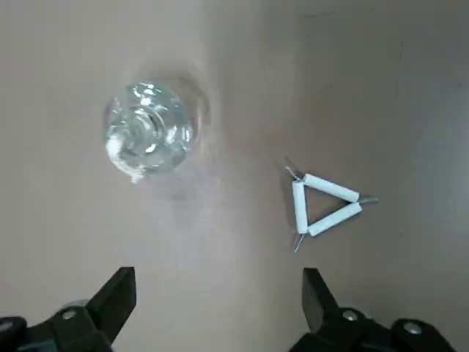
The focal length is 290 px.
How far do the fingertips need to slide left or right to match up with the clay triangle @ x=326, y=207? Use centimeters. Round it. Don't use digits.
Right ten centimetres
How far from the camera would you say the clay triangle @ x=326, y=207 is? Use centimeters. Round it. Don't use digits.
Twenty-nine centimetres
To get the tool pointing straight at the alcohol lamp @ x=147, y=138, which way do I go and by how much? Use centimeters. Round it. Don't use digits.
Left six centimetres; up seven centimetres
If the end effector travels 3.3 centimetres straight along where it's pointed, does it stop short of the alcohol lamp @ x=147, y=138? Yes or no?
Yes
